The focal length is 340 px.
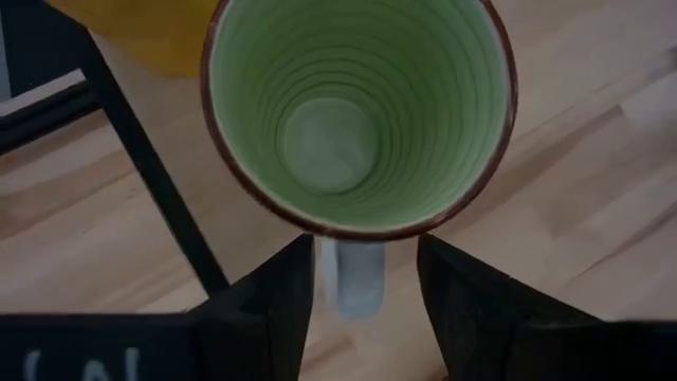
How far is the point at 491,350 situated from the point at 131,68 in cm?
20.6

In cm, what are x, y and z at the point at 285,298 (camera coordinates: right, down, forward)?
(-1.1, 2.1, 7.0)

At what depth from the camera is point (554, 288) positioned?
0.370 meters

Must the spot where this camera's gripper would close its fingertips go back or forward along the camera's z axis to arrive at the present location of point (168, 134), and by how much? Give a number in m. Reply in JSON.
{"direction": "forward", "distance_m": 0.074}

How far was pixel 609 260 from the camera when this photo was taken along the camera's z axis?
38.1 cm

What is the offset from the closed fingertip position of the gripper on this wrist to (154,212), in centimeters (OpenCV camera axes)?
(-18.4, -0.2, 20.9)

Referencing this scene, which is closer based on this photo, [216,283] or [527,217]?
[216,283]

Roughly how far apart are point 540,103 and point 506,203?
12.0 cm

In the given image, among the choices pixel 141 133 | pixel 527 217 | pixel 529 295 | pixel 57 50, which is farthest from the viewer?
pixel 527 217

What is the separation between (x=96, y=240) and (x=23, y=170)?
8.8 centimetres

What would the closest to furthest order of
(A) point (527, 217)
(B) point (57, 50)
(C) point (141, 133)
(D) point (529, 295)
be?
(D) point (529, 295)
(C) point (141, 133)
(B) point (57, 50)
(A) point (527, 217)

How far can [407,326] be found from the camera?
0.347 m

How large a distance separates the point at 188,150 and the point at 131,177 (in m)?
0.173

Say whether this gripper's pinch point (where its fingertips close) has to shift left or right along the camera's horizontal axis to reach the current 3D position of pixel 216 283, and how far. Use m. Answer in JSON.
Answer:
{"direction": "left", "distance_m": 0.066}

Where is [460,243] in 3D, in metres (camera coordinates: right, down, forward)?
(0.125, 0.053, 0.358)

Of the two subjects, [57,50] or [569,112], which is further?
[569,112]

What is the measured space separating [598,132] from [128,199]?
500 mm

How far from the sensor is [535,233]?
0.370 meters

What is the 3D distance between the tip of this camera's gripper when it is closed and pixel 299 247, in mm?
27

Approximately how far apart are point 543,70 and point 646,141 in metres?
0.151

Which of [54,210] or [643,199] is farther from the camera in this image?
[643,199]

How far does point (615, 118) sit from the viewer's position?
15.33 inches

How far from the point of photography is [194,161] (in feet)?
0.606

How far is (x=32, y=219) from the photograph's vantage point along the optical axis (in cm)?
30.3

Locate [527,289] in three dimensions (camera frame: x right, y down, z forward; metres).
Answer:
(0.038, 0.020, 0.070)

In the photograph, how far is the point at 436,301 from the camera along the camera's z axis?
0.092m

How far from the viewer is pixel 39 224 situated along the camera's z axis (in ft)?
0.995
